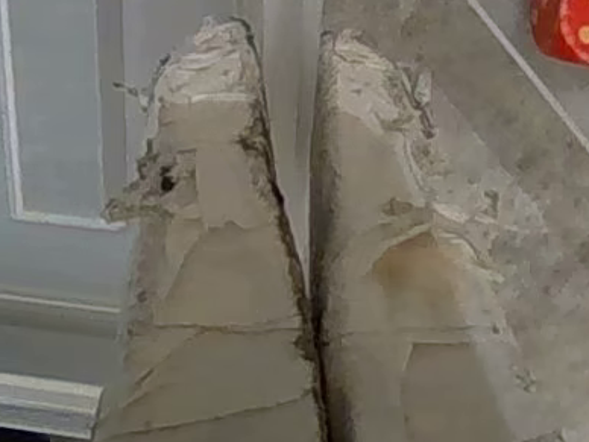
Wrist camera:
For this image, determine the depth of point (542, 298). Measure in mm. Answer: 514 mm from the camera.
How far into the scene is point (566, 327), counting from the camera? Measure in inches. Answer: About 20.5 in.
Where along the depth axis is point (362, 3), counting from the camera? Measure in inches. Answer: Roughly 17.9 in.
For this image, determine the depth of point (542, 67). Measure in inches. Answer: I'd estimate 18.5 in.
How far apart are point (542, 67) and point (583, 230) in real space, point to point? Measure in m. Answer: Around 0.087 m, point to point.
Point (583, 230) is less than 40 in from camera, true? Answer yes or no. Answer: yes
